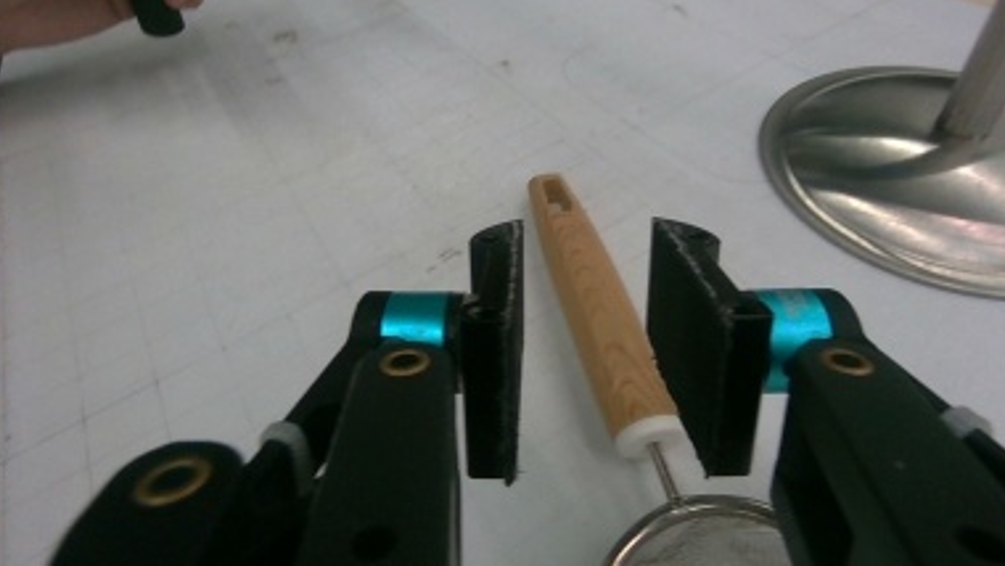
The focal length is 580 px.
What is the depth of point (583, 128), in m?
0.28
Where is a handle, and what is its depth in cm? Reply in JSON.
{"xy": [612, 342], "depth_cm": 17.1}
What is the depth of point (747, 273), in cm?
21.3
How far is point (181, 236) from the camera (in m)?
0.25
